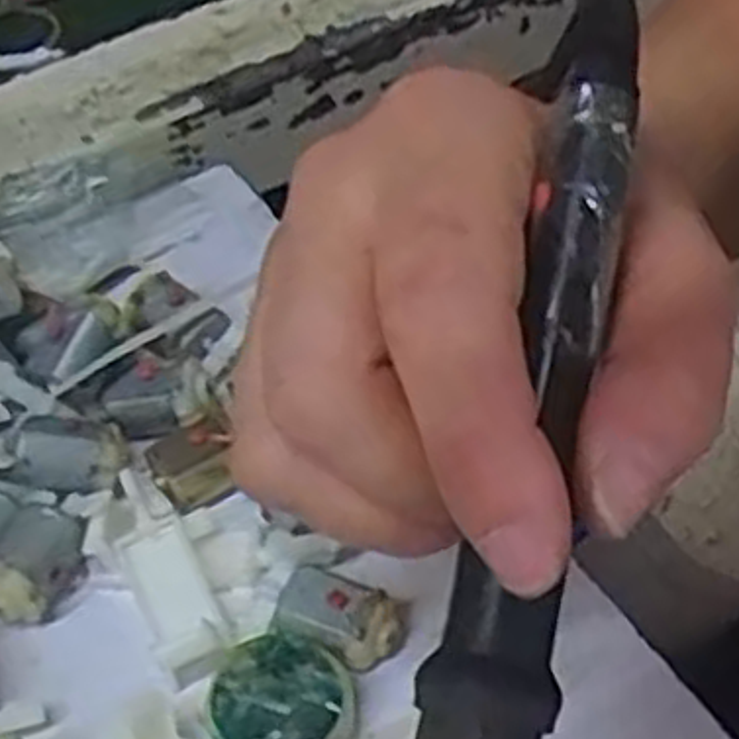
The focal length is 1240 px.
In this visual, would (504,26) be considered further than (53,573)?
Yes

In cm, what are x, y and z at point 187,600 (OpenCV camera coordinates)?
(-4.3, 5.5, 29.7)

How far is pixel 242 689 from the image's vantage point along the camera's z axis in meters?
0.280

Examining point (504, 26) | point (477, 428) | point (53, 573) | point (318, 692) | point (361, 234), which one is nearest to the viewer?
point (477, 428)

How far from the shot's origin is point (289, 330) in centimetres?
20.2

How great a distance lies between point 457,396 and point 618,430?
0.030 m

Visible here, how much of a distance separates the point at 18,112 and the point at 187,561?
176 millimetres

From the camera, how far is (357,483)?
201 mm

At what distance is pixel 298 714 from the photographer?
0.897 ft

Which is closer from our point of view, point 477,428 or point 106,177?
point 477,428

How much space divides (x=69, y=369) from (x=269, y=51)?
0.494 ft

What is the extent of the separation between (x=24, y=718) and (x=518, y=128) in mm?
182

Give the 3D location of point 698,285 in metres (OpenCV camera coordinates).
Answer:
(0.055, -0.014, 0.208)

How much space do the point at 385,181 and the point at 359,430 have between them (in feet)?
0.135

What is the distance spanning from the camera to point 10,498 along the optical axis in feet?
1.042

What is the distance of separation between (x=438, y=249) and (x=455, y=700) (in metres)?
0.067

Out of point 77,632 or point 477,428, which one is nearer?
point 477,428

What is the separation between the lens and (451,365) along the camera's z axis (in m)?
0.179

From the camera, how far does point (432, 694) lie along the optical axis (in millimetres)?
188

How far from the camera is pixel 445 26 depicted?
454 millimetres

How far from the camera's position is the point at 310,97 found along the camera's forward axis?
0.442 meters

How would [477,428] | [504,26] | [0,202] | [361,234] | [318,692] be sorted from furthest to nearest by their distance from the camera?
[504,26] → [0,202] → [318,692] → [361,234] → [477,428]

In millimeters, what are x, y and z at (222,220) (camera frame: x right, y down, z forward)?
(-45, -45, 402)
